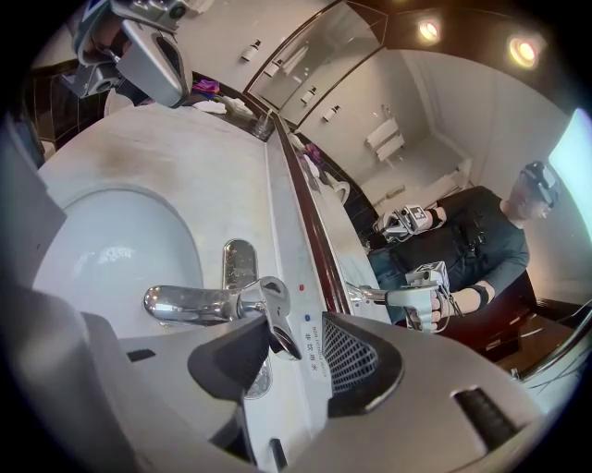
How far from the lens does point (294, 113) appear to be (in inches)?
37.04

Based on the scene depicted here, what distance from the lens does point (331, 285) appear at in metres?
0.20

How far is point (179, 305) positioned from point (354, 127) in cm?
161.4

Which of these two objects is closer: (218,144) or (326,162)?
(218,144)

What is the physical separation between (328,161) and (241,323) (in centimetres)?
160.3

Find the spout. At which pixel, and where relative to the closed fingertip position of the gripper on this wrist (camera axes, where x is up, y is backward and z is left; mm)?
(186, 300), offset (-3, 6, 93)

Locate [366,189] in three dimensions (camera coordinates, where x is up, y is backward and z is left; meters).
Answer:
(0.639, -1.660, -0.904)

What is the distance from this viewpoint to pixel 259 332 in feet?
0.26

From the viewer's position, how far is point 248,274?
24.6 cm

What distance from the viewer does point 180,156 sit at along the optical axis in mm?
264

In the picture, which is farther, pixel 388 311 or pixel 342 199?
pixel 342 199

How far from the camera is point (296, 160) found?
1.183 feet

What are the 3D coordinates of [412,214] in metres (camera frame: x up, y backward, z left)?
(0.078, -0.377, -0.374)

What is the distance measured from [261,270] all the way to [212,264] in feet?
0.31

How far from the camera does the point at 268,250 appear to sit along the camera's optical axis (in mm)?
310

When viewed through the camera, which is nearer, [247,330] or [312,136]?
[247,330]

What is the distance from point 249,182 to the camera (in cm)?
39.2

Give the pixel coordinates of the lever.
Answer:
[279, 335]

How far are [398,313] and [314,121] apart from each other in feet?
4.96
